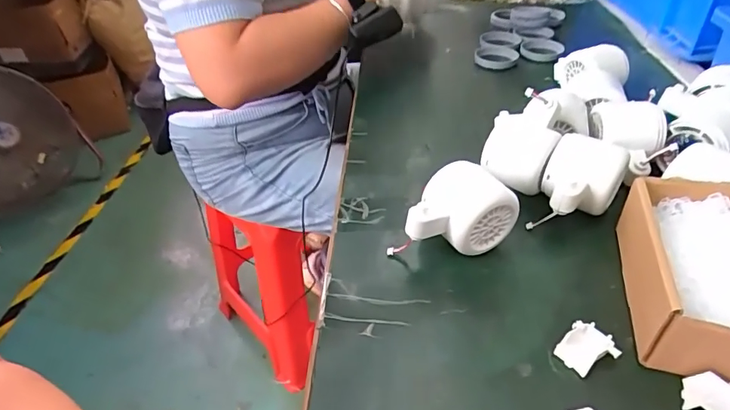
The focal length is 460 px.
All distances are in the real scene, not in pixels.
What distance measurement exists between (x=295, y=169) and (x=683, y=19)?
0.57m

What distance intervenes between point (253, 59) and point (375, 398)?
410mm

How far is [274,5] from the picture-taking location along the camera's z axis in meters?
0.61

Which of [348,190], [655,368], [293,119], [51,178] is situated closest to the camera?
[655,368]

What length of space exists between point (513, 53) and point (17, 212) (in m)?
1.55

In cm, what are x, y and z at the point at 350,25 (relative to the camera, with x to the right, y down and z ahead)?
(-1.8, -21.7, 55.9)

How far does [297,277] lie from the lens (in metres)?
0.92

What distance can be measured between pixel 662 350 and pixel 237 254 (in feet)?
3.08

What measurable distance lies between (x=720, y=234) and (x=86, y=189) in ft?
5.67

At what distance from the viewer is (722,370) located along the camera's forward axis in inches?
10.44

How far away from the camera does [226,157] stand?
2.341 ft

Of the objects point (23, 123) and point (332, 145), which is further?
point (23, 123)

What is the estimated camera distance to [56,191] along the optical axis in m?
1.52

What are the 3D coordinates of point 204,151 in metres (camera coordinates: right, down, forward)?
(-0.248, -0.082, 0.717)

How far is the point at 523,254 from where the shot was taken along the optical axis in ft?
1.22

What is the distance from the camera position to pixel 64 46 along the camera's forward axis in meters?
1.64

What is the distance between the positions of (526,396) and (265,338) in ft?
2.79

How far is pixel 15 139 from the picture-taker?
141.8 cm

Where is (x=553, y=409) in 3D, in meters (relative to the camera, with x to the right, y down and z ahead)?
(0.107, 0.116, 0.262)

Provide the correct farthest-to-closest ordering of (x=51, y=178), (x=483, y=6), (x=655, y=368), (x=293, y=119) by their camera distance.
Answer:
(x=51, y=178), (x=483, y=6), (x=293, y=119), (x=655, y=368)

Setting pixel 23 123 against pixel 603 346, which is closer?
pixel 603 346

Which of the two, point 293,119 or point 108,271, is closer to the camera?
point 293,119

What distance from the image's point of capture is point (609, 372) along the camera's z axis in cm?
28.4
